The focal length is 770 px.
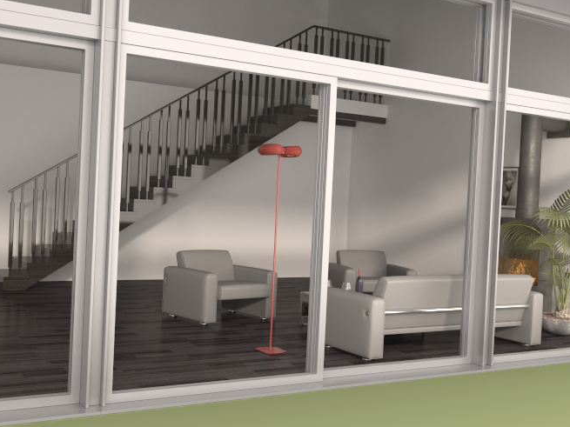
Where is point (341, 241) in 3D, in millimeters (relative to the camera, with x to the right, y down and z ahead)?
(1014, 498, 13751)

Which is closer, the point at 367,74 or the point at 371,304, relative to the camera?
the point at 367,74

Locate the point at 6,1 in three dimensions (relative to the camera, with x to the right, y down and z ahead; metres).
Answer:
(-1.55, -1.18, 4.40)

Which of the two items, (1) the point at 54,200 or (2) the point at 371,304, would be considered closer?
(2) the point at 371,304

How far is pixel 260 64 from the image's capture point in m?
5.21

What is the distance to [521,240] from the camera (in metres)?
8.91

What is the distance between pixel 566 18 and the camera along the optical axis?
22.0 ft

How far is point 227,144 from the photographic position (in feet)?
37.6

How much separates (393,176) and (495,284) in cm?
645

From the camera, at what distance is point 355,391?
538 centimetres

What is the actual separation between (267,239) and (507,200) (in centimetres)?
426

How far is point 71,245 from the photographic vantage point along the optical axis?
10.4 m

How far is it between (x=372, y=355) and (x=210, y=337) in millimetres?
1671

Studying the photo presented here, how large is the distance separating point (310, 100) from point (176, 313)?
507 cm

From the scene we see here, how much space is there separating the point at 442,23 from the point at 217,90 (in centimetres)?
362

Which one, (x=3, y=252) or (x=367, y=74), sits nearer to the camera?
(x=367, y=74)

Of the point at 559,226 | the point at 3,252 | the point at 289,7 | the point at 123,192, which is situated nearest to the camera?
the point at 559,226

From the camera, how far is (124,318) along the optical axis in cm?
816

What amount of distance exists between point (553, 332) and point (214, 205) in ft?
19.8

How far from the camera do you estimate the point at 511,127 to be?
10.5 meters

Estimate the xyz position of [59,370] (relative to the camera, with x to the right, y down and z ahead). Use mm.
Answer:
(-1633, 1144, 5700)

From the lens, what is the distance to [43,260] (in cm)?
1048

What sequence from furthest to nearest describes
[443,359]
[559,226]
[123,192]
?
1. [123,192]
2. [559,226]
3. [443,359]
